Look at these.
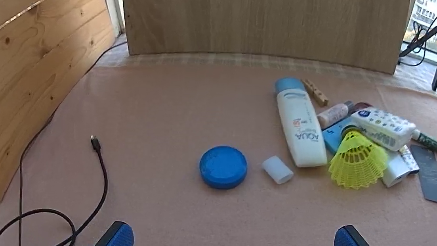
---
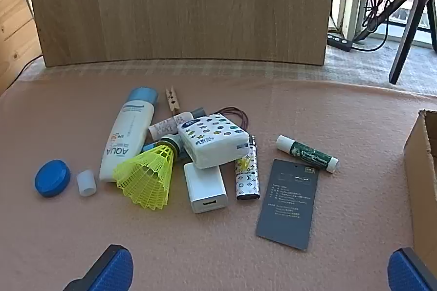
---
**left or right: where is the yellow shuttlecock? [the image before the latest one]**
right

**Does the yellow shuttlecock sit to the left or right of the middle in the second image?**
left

